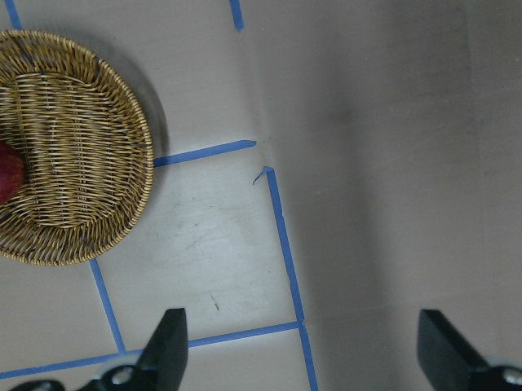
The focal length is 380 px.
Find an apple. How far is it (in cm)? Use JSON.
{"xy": [11, 163], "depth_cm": 41.2}
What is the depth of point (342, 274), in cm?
47.3
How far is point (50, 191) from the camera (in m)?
0.448
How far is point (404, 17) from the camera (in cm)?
40.0
